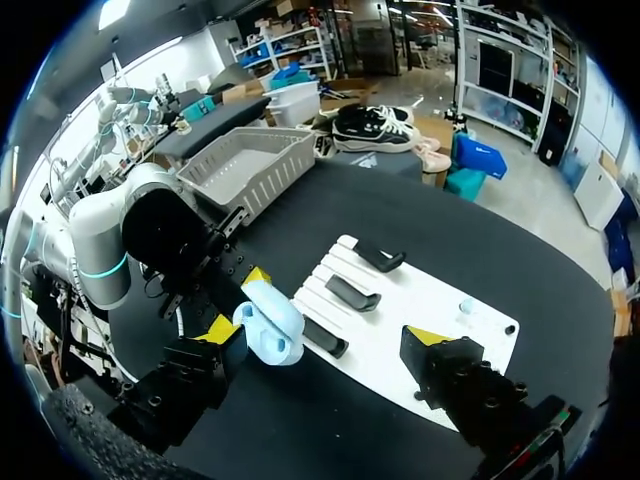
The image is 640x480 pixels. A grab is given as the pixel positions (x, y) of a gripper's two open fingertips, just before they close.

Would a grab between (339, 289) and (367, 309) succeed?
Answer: No

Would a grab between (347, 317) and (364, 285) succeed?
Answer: Yes

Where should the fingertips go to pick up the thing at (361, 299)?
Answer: [[343, 314], [362, 284]]

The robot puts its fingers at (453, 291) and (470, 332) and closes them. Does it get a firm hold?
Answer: Yes

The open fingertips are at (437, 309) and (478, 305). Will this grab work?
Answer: Yes

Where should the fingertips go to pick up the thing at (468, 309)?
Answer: [[442, 325], [476, 300]]

